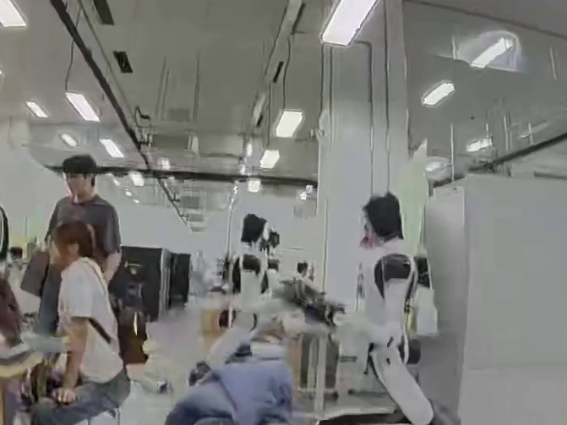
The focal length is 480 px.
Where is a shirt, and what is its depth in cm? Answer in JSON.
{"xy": [85, 296], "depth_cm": 201.2}
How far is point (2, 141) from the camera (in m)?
7.02
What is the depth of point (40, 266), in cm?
217.7
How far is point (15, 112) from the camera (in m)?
7.45
